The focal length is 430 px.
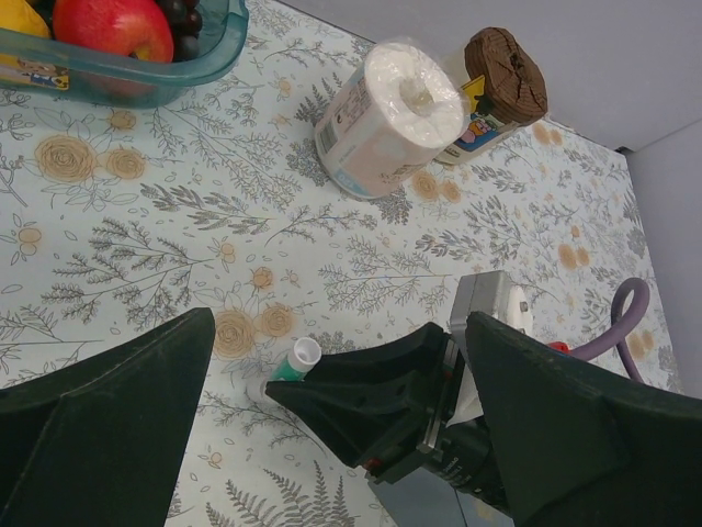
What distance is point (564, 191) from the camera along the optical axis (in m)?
0.66

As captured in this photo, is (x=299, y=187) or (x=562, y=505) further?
(x=299, y=187)

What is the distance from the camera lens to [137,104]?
0.35 metres

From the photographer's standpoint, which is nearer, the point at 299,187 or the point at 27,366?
the point at 27,366

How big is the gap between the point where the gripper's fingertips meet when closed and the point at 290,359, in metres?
0.14

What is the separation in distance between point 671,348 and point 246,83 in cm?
75.7

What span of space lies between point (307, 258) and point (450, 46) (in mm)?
371

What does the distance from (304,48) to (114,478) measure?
1.572 ft

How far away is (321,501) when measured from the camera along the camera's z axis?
347mm

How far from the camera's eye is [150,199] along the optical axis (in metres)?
0.34

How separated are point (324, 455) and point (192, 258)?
0.20 meters

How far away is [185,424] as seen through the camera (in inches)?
4.89

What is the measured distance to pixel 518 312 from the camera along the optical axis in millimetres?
209

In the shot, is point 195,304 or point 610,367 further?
point 610,367

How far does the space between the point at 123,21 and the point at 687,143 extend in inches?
34.97

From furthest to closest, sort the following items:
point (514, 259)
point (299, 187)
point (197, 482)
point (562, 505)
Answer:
point (514, 259)
point (299, 187)
point (197, 482)
point (562, 505)

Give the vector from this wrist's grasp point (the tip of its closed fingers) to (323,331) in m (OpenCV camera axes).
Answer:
(-0.016, 0.039, 0.240)

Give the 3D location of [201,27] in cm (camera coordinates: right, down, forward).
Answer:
(-12.1, -20.5, 36.4)

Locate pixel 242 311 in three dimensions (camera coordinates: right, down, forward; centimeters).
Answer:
(-8.3, 3.6, 35.8)

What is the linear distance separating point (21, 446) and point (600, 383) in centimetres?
9.9

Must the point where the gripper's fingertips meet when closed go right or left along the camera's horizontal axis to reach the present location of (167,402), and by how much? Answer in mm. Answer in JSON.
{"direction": "left", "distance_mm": 44}

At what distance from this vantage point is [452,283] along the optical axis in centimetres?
48.6

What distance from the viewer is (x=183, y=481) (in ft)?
0.99

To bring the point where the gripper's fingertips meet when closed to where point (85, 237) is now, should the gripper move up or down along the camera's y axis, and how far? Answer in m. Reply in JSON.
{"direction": "up", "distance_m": 0.040}

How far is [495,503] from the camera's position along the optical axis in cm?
26.4

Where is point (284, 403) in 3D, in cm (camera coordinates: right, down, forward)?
(-4.0, 9.4, 29.6)

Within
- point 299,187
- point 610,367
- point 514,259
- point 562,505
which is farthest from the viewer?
point 610,367
